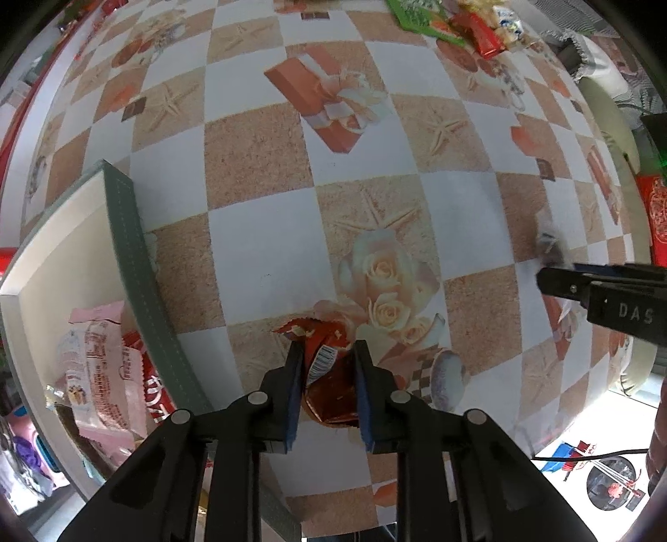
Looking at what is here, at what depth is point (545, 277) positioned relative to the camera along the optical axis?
13.5 centimetres

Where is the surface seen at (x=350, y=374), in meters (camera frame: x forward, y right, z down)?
(0.109, 0.010, 0.040)

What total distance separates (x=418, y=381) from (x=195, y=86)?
0.835 ft

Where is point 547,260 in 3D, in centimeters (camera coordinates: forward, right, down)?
(14.5, 17.2, -1.8)

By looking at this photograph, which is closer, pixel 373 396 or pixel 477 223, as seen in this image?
pixel 373 396

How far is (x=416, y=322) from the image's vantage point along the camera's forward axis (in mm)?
139

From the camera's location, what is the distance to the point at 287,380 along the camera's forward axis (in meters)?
0.087

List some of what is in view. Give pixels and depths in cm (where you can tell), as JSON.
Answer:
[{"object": "pink packet", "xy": [99, 367]}, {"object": "red snack packet", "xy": [329, 375], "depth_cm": 10.7}, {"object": "grey-rimmed box", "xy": [133, 249], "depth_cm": 11.1}]

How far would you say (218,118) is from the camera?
13.0 centimetres

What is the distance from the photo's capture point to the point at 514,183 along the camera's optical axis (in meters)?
0.143

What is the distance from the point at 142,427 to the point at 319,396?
10.9 centimetres

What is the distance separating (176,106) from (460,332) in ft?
0.814

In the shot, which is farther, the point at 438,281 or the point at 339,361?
the point at 438,281

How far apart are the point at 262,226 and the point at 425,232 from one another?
92mm

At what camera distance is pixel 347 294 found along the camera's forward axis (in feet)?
0.446

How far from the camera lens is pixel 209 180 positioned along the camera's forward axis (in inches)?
5.14

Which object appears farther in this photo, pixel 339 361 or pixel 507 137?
pixel 507 137

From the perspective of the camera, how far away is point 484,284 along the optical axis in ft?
0.464
